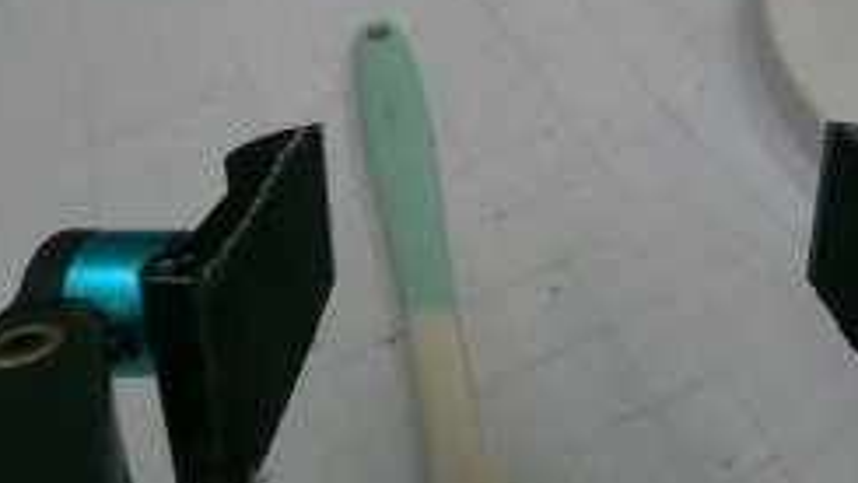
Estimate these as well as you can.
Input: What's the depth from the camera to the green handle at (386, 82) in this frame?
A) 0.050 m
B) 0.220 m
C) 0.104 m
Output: B
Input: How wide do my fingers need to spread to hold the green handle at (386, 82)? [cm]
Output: 1.7 cm.
